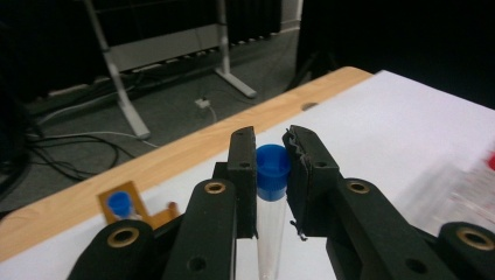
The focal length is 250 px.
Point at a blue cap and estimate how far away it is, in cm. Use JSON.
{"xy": [271, 173], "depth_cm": 9.2}
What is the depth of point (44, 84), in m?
1.679
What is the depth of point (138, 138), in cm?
139.9
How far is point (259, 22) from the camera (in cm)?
240.9
